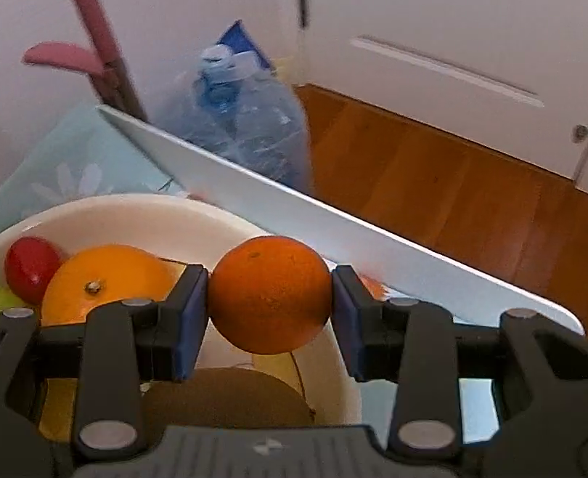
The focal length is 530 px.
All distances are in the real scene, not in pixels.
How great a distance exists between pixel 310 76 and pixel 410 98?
30.1 centimetres

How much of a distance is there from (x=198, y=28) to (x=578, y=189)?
992mm

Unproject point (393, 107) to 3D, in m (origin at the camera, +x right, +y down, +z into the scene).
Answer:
(0.264, -0.340, 1.384)

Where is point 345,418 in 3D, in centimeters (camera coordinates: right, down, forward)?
(1.9, 6.6, 19.1)

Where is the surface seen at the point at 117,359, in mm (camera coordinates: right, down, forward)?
(-27, 19, 79)

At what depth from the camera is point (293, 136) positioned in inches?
35.39

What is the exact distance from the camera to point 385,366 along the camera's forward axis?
0.332ft

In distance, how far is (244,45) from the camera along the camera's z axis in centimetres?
119.9

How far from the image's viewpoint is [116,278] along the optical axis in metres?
0.204

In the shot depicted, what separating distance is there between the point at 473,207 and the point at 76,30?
937mm

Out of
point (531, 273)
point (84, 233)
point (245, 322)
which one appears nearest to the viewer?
point (245, 322)

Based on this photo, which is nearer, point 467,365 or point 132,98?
point 467,365

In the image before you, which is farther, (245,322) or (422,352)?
(245,322)

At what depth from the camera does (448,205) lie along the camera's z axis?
1.241m

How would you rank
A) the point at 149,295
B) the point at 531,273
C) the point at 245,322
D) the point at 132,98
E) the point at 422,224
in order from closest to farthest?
the point at 245,322
the point at 149,295
the point at 132,98
the point at 531,273
the point at 422,224

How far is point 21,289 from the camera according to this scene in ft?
0.730

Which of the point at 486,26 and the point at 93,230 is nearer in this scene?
the point at 93,230

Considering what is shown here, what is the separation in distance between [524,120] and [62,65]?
1.070 metres

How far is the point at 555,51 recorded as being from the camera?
3.273 ft

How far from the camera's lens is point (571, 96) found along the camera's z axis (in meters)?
1.055

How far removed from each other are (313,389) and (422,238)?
3.372ft

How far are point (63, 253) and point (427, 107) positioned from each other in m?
1.209

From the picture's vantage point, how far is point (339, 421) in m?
0.192
